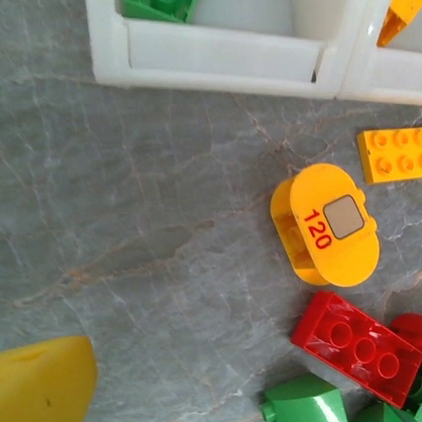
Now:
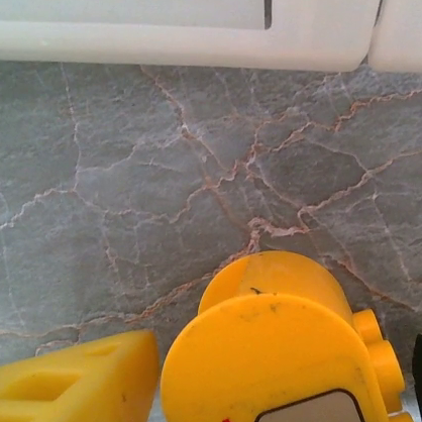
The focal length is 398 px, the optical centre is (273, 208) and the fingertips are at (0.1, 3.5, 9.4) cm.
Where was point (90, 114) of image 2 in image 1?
[217, 122]
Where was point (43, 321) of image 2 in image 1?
[196, 218]
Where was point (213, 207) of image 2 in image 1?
[271, 160]
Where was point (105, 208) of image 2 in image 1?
[225, 162]
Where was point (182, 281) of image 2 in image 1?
[261, 193]
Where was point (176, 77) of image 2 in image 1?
[253, 108]
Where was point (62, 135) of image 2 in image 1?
[204, 131]
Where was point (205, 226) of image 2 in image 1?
[269, 168]
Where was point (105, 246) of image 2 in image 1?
[226, 179]
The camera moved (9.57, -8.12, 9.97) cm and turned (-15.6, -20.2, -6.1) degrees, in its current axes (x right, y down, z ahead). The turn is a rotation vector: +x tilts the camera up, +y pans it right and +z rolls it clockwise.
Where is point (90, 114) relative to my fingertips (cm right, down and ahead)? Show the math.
In image 1: (217, 122)
Lens distortion: small
With the camera's turn undone = (217, 122) rotated by (15.6, 20.2, 6.1) degrees = (379, -4)
Disparity in x = 379 - 90 = 289 px
Pixels from centre = 379 - 273 = 106 px
Depth = (focal length · move right - pixels from centre · move ahead) / disparity = (398 · 9.57 - 106 · 9.97) / 289 = (3808.86 - 1056.82) / 289 = 2752.04 / 289 = 9.5 cm
Right of the camera = (x - centre x) · depth / focal length = (90 - 273) · 9.5 / 398 = -4.4 cm
Down from the camera = (y - centre y) · depth / focal length = (114 - 208) · 9.5 / 398 = -2.2 cm
Offset = (right, down, depth) - fingertips = (-4.4, -2.2, 9.5) - (0.1, 3.5, 9.4) = (-4.5, -5.7, 0.1) cm
Between the fingers? no
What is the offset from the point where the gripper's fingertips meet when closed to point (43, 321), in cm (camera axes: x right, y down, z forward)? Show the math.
In image 1: (196, 218)
Lens distortion: small
With the camera's turn undone = (196, 218) rotated by (15.6, 20.2, 6.1) degrees = (344, 106)
Disparity in x = 344 - 43 = 301 px
Pixels from centre = 344 - 273 = 71 px
Depth = (focal length · move right - pixels from centre · move ahead) / disparity = (398 · 9.57 - 71 · 9.97) / 301 = (3808.86 - 707.87) / 301 = 3100.99 / 301 = 10.3 cm
Right of the camera = (x - centre x) · depth / focal length = (43 - 273) · 10.3 / 398 = -6.0 cm
Down from the camera = (y - centre y) · depth / focal length = (321 - 208) · 10.3 / 398 = 2.9 cm
Offset = (right, down, depth) - fingertips = (-6.0, 2.9, 10.3) - (0.1, 3.5, 9.4) = (-6.1, -0.6, 0.9) cm
Between the fingers? no
